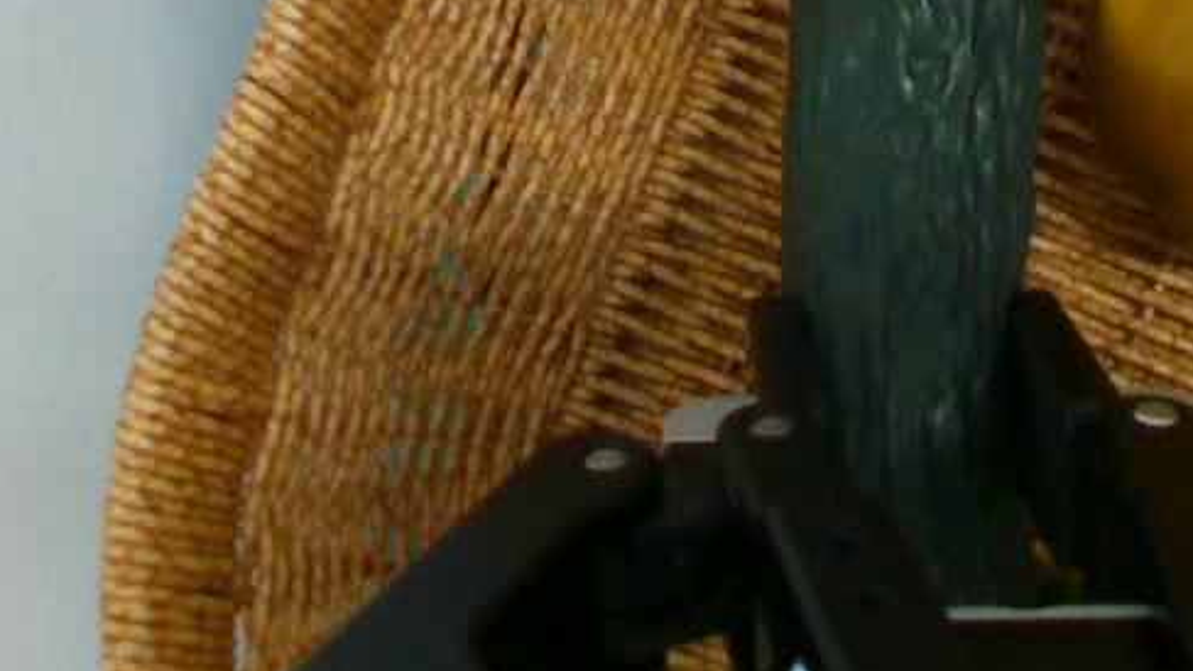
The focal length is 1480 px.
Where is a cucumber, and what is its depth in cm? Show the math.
Position in the image: (917, 28)
Opposite edges: (788, 107), (1040, 113)
Size in pixels = sqrt((1040 - 788)**2 + (113 - 107)**2) = 252 px
True size ~ 3.1 cm
Depth = focal length * true size / size in pixels = 1480 * 3.1 / 252 = 18.2 cm
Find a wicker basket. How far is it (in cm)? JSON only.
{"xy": [481, 226], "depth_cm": 26.9}
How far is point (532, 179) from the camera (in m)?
0.27
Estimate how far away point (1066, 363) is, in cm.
16.7
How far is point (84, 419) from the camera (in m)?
0.42
